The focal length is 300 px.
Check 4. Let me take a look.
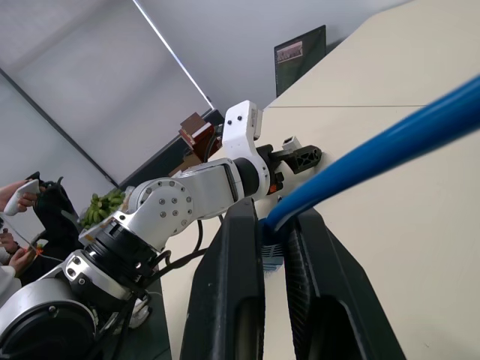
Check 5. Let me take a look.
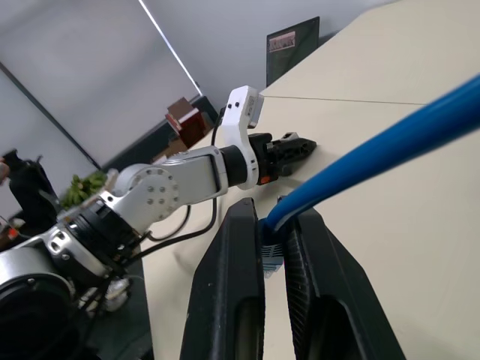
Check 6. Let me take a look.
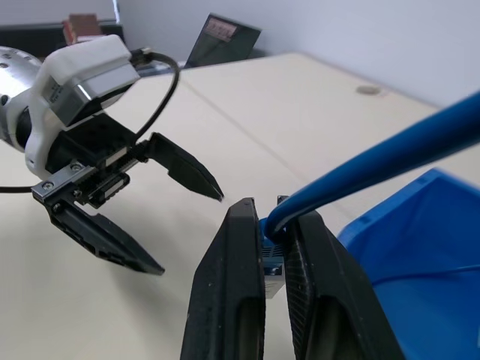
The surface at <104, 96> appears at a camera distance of 0.155m.
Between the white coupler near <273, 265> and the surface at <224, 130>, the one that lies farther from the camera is the surface at <224, 130>.
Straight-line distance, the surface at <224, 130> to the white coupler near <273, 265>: 0.409m.
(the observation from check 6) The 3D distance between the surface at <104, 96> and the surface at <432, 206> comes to 0.277m.
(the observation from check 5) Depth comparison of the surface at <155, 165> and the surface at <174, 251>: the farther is the surface at <174, 251>.
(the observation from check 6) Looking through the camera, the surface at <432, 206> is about 0.265m away.
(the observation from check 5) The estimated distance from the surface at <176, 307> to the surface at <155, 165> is 0.147m.
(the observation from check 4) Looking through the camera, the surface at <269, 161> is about 0.362m away.
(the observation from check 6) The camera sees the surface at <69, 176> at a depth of 0.184m.
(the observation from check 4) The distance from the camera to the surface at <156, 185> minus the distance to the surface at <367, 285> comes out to 0.219m.
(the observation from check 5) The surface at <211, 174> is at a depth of 0.324m.
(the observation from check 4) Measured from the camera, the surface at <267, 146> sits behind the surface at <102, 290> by 0.124m.
